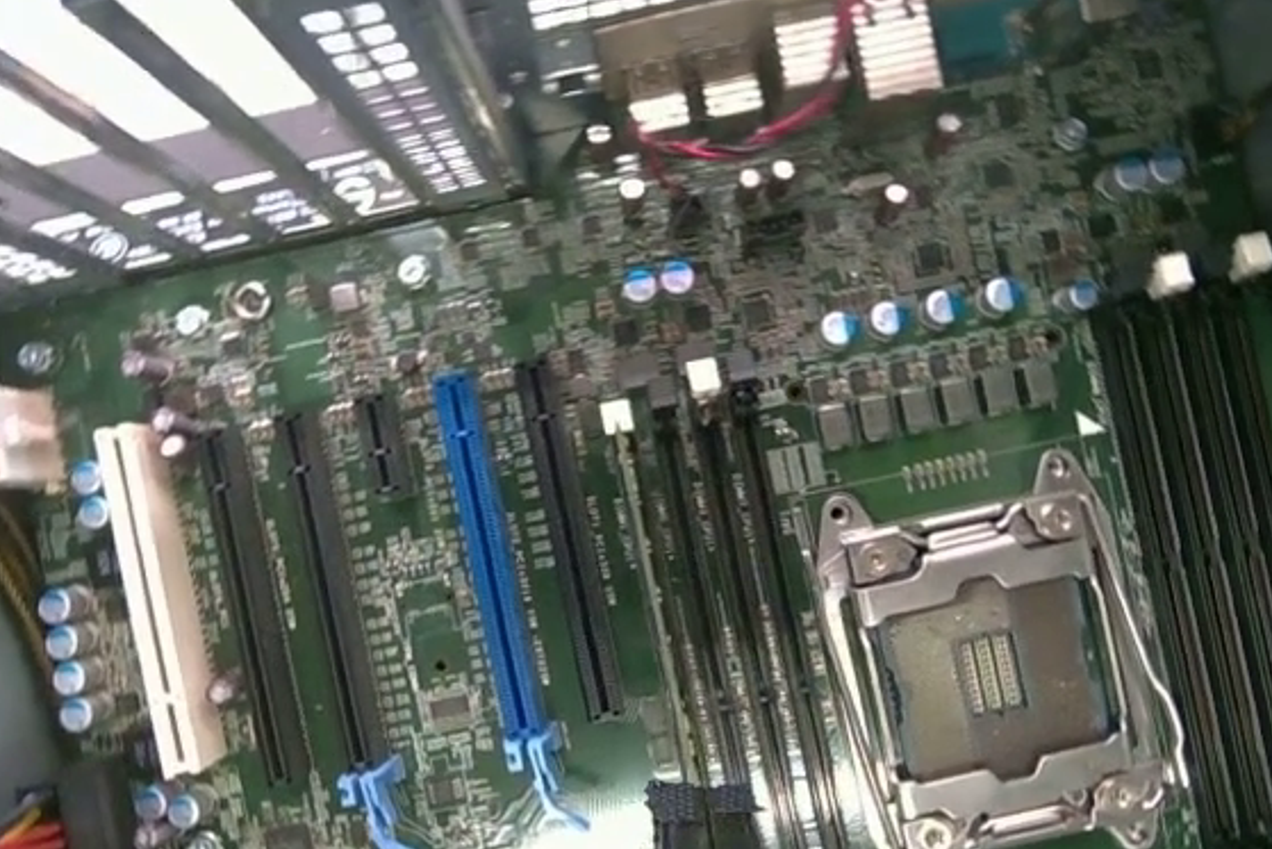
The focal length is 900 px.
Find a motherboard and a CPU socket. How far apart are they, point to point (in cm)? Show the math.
Motherboard: pixel (494, 540), depth ≈ 22.2 cm
CPU socket: pixel (1011, 720), depth ≈ 22.6 cm
Gap across the image ≈ 13.8 cm
Depth gap = 22.6 - 22.2 = 0.4 cm
Distance = √(gap across the image² + depth gap²) = √(13.8² + 0.4²) = 13.8 cm
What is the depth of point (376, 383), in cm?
23.3
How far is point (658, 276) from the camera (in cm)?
23.0
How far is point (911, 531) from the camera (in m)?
0.226
